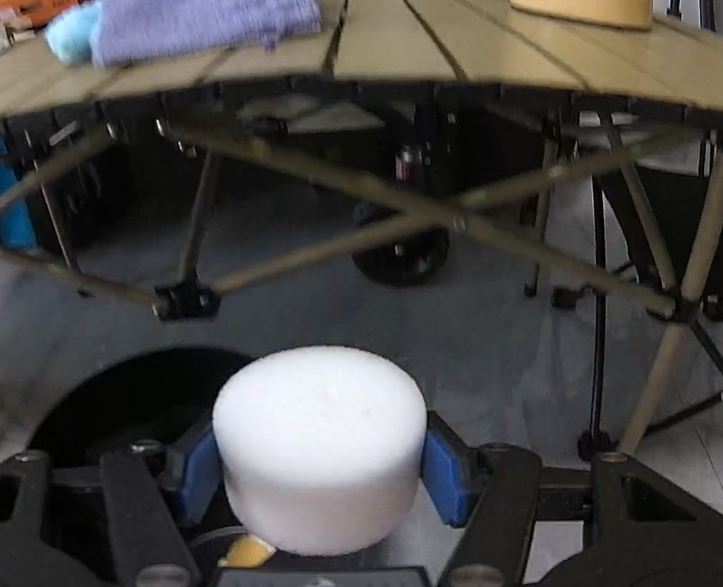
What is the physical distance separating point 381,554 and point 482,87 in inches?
19.71

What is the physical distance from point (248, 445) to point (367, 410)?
28 mm

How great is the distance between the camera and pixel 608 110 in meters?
0.215

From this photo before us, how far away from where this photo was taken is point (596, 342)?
0.666 meters

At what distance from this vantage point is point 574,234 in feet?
3.497

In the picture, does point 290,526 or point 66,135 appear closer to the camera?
point 290,526

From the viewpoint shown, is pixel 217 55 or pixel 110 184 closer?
pixel 217 55

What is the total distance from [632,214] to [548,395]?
11.32 inches

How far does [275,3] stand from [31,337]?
81.4cm

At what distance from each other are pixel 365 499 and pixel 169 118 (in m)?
0.274

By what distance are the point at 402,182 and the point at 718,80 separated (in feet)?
2.085

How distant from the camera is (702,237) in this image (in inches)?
13.70

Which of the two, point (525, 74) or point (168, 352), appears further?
point (168, 352)

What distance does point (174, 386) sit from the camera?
42.7cm

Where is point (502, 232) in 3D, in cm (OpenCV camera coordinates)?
(9.4, -4.0, 34.5)

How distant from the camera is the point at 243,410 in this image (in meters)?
0.120

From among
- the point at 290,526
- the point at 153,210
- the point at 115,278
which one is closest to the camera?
the point at 290,526

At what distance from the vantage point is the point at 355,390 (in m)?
0.125

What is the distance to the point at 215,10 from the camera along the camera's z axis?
30.4 cm

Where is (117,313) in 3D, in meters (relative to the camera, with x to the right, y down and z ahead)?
(-0.439, 0.037, 0.892)

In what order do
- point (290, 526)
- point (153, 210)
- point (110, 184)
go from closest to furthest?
point (290, 526)
point (110, 184)
point (153, 210)

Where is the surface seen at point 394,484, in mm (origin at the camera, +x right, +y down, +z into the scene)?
(8, 43, 115)

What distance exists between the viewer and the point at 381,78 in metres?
0.216
